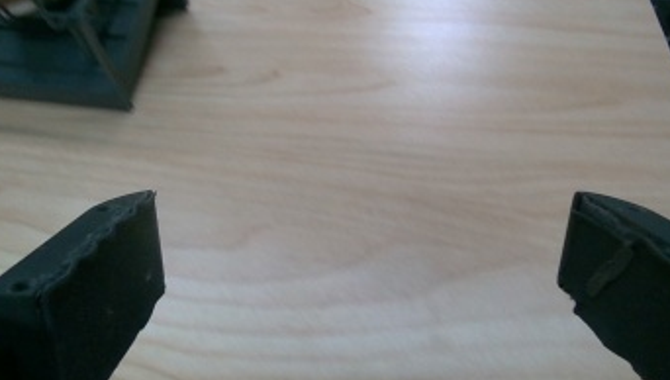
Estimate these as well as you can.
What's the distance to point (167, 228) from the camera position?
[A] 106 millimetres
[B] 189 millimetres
B

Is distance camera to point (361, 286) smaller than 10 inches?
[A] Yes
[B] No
A

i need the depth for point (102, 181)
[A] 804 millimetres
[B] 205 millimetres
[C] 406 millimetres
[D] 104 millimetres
B

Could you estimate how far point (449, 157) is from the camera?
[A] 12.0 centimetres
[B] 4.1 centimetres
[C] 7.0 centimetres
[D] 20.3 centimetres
D

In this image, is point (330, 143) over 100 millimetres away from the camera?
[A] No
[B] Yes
B

